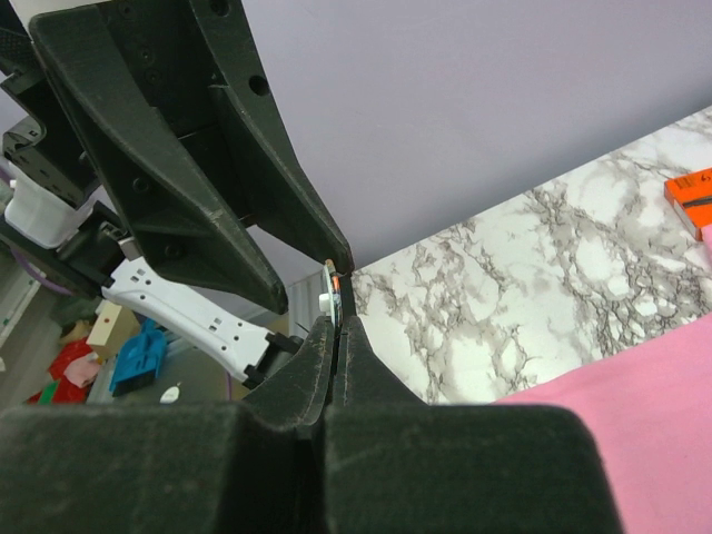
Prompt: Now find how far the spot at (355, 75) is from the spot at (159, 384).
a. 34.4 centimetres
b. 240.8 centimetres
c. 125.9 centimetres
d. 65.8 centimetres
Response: d. 65.8 centimetres

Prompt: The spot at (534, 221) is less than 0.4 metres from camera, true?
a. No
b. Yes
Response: a. No

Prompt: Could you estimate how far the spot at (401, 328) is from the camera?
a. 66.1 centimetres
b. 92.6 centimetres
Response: a. 66.1 centimetres

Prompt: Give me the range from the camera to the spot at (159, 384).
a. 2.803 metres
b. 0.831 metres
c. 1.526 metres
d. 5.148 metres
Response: b. 0.831 metres

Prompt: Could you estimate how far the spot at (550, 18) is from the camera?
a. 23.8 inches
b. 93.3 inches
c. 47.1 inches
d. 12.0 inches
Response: a. 23.8 inches

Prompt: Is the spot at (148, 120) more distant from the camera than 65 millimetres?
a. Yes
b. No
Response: a. Yes

